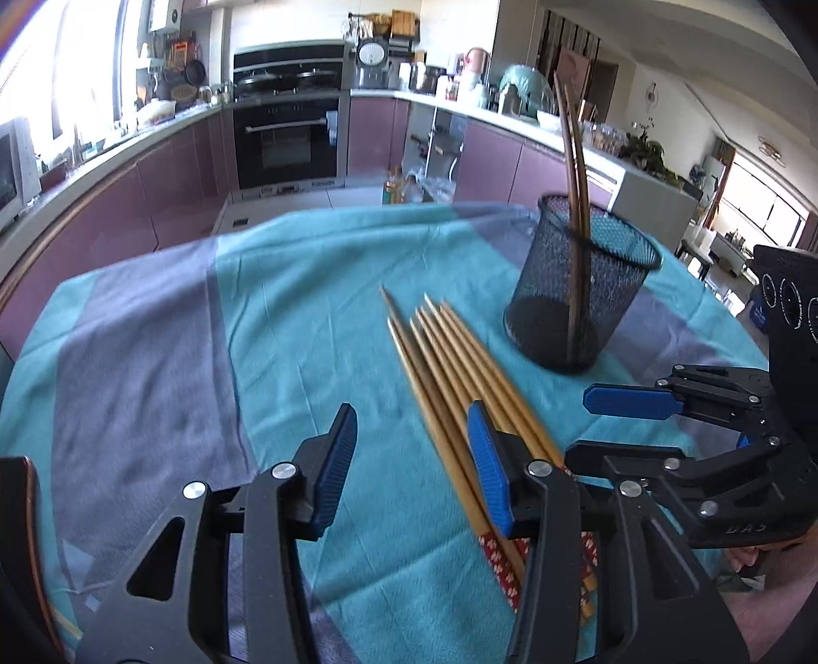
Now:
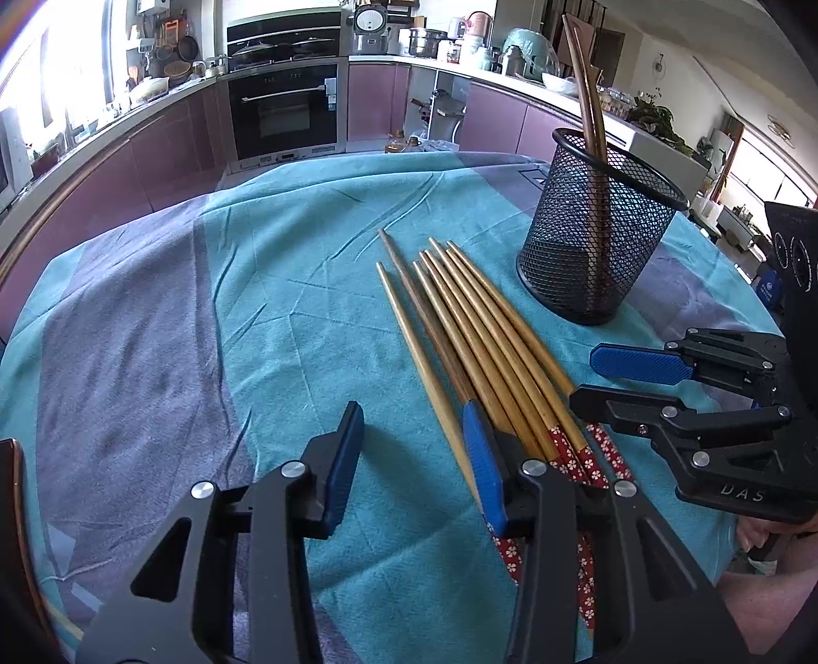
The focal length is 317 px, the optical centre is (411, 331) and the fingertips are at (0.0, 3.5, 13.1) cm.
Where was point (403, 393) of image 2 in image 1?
[399, 438]
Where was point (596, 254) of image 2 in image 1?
[575, 311]
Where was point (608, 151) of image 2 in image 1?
[590, 212]
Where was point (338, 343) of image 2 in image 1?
[343, 394]
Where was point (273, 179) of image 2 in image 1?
[280, 230]
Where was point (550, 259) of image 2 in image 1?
[535, 313]
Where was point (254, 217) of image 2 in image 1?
[264, 269]
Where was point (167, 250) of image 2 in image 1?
[183, 296]
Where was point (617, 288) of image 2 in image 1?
[595, 340]
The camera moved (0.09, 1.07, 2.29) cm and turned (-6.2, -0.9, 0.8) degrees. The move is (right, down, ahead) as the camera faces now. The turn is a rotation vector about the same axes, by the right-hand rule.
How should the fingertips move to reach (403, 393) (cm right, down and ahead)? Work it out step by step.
Same point in image 1: (399, 438)
Lens distortion: small
Corrected for the turn = (399, 438) rotated by (6.2, 0.9, -0.8) degrees = (405, 401)
Disparity in y = 401 - 393 = 8 px, too small to triangulate
Depth by eye ≈ 13.7 cm
Right of the camera = (x - centre x) × depth / focal length = (403 - 411) × 13.7 / 317 = -0.3 cm
Down from the camera = (y - centre y) × depth / focal length = (393 - 331) × 13.7 / 317 = 2.7 cm
From the fingertips = (right, down, depth) - fingertips = (-0.3, 2.7, 13.7) - (0.0, 3.5, 13.1) = (-0.3, -0.8, 0.6) cm
Between the fingers? maybe
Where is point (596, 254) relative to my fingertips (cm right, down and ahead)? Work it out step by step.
Same point in image 1: (575, 311)
Lens distortion: too large to triangulate
Depth by eye ≈ 14.4 cm
Right of the camera ≈ 9.8 cm
Down from the camera ≈ -4.1 cm
From the fingertips = (right, down, depth) - fingertips = (9.8, -4.1, 14.4) - (0.0, 3.5, 13.1) = (9.8, -7.6, 1.3) cm
Between the fingers? no
